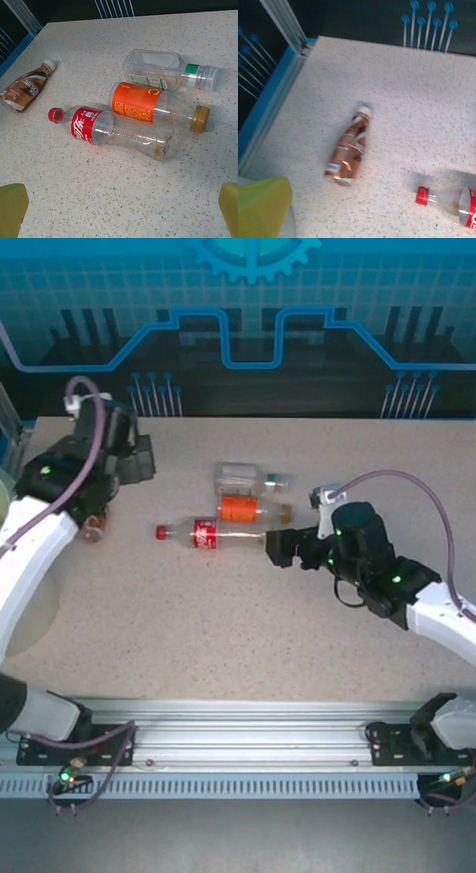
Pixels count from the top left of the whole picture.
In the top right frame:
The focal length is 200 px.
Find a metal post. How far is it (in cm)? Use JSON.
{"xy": [281, 18], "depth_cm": 51.4}
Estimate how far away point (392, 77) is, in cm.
49.7
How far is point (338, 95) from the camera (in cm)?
48.3
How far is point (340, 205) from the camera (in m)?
0.37
